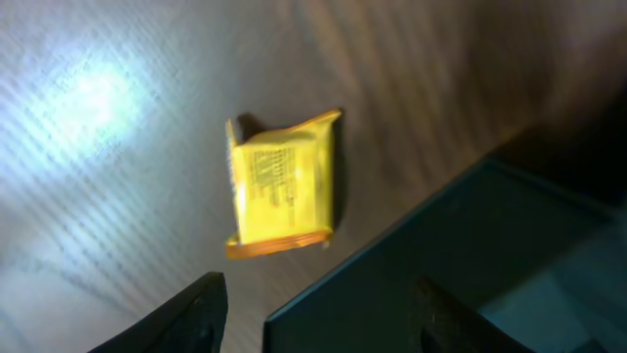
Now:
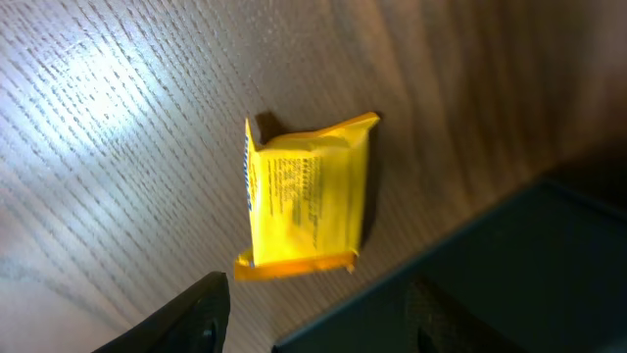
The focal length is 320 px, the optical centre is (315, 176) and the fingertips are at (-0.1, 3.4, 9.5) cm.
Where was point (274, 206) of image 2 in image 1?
[255, 191]
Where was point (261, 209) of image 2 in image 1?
[244, 195]
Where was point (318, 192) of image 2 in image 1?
[291, 178]
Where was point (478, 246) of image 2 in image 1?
[435, 219]
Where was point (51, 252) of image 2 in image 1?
[65, 246]
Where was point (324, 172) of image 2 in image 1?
[295, 160]
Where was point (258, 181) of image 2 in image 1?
[240, 171]
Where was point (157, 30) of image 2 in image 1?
[151, 49]
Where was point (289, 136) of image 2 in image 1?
[266, 133]
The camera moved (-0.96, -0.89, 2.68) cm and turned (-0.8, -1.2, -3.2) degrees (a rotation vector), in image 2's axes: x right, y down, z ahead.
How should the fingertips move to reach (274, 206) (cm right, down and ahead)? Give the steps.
Match in image 1: (255, 191)
Lens distortion: small
With the camera's turn undone = (255, 191) rotated by (0.8, 1.2, 3.2) degrees = (261, 183)
Disparity in y = 183 − 206 = -23 px
Pixels from centre = 183 − 176 = 7 px
Depth = (focal length × move down − pixels from centre × move ahead) / disparity = (320 × (-0.89) − 7 × 2.68) / (-23) = (-284.8 − 18.76) / (-23) = -303.56 / (-23) = 13.2 cm
Right of the camera = (x − centre x) × depth / focal length = (274 − 315) × 13.2 / 320 = -1.7 cm
Down from the camera = (y − centre y) × depth / focal length = (206 − 176) × 13.2 / 320 = 1.2 cm
Offset = (right, down, depth) − fingertips = (-1.7, 1.2, 13.2) − (-0.1, 3.4, 9.5) = (-1.6, -2.2, 3.7) cm
Between the fingers? no
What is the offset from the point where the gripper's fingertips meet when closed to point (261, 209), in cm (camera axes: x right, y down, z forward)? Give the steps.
Match in image 1: (244, 195)
Lens distortion: small
With the camera's turn undone = (244, 195) rotated by (0.8, 1.2, 3.2) degrees = (250, 187)
Disparity in y = 187 − 209 = -22 px
Pixels from centre = 187 − 176 = 11 px
Depth = (focal length × move down − pixels from centre × move ahead) / disparity = (320 × (-0.89) − 11 × 2.68) / (-22) = (-284.8 − 29.48) / (-22) = -314.28 / (-22) = 14.3 cm
Right of the camera = (x − centre x) × depth / focal length = (261 − 315) × 14.3 / 320 = -2.4 cm
Down from the camera = (y − centre y) × depth / focal length = (209 − 176) × 14.3 / 320 = 1.5 cm
Offset = (right, down, depth) − fingertips = (-2.4, 1.5, 14.3) − (-0.1, 3.4, 9.5) = (-2.3, -1.9, 4.8) cm
Between the fingers? no
